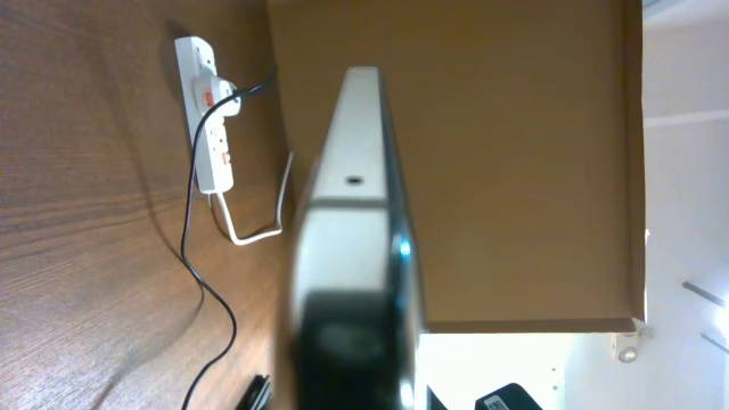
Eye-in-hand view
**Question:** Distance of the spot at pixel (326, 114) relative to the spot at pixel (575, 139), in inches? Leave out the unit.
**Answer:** 22.0

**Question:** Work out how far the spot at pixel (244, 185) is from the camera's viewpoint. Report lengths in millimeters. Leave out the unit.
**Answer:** 644

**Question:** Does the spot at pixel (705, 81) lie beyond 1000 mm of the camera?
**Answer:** Yep

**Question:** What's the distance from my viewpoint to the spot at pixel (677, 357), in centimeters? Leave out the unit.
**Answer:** 245.9

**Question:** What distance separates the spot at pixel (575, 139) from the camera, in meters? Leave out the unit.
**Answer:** 0.794

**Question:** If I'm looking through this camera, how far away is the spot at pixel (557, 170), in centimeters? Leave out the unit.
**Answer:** 80.8

